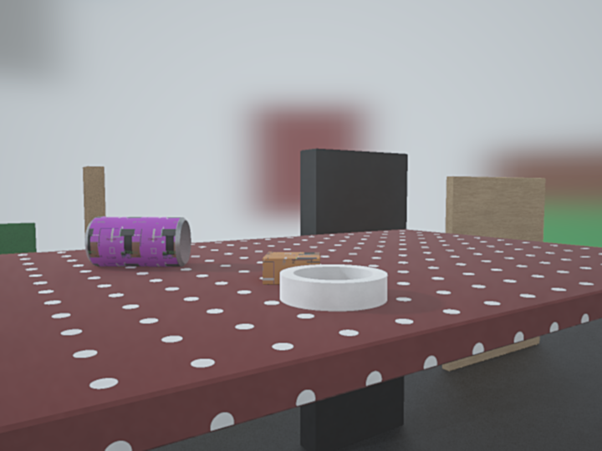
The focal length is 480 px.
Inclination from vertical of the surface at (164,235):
21°
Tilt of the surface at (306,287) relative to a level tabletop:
90°
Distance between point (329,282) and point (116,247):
33.0 cm
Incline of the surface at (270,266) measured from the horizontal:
90°
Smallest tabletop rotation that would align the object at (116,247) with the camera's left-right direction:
1°
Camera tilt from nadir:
86°
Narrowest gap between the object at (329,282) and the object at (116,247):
19.4 cm
